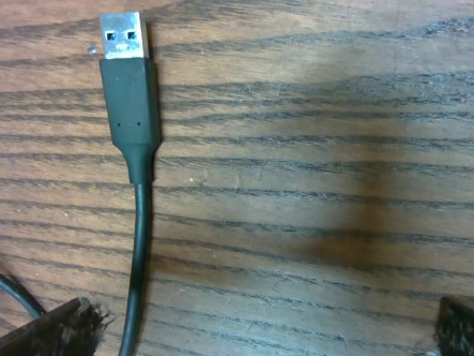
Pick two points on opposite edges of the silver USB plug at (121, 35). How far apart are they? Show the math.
Physical size ≈ 1.3 cm
Edges: (102, 37), (146, 34)
Size in pixels = √((146 - 102)² + (37 - 34)²) = 44 px
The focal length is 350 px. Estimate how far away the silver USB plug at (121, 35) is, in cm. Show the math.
Distance from the camera = focal length × physical size / size in pixels = 350 × 1.3 / 44 = 10.3 cm
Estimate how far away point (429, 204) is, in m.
0.094
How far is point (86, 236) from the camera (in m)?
0.118
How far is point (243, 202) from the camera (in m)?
0.105
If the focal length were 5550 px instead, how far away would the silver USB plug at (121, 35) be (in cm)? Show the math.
Distance from the camera = focal length × physical size / size in pixels = 5550 × 1.3 / 44 = 164.0 cm
